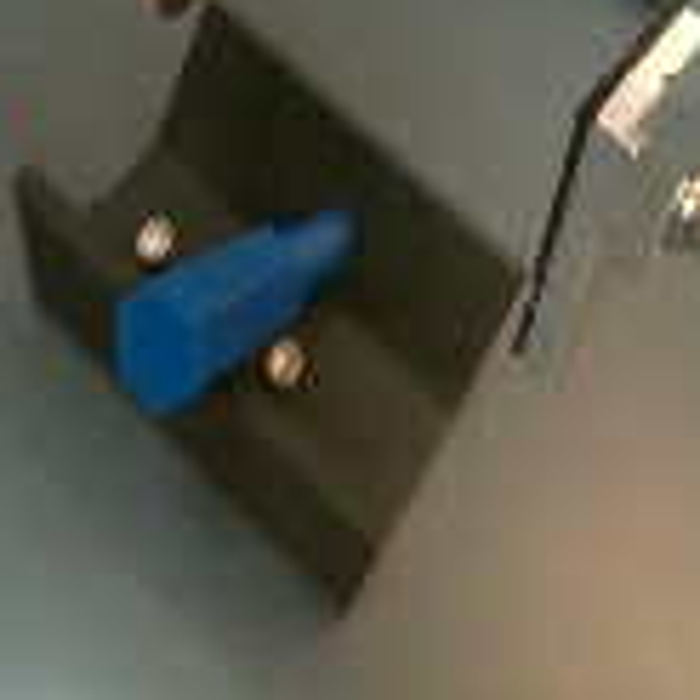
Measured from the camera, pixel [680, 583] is 28 centimetres away.
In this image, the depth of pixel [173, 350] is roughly 19 centimetres.
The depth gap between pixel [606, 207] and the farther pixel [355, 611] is 15 centimetres.
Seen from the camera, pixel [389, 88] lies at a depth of 33 centimetres.
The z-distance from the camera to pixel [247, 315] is 21 centimetres.
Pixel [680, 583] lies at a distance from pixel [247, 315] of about 16 centimetres.
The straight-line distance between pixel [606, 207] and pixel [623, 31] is 28 centimetres.
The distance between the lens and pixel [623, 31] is 36 centimetres.
